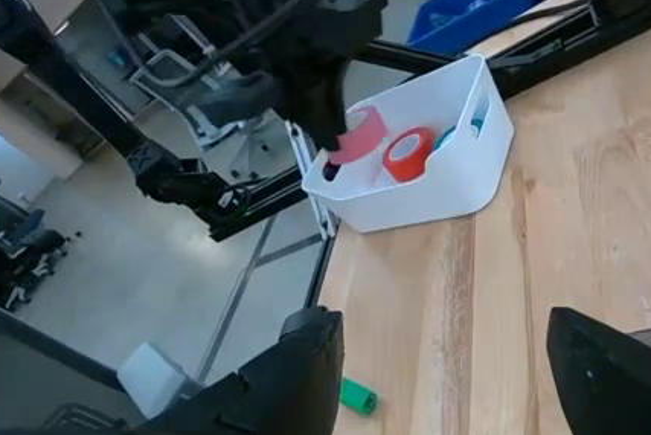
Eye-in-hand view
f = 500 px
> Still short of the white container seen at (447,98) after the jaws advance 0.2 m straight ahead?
Yes
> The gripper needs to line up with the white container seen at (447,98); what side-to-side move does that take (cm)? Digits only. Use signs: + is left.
-4.1
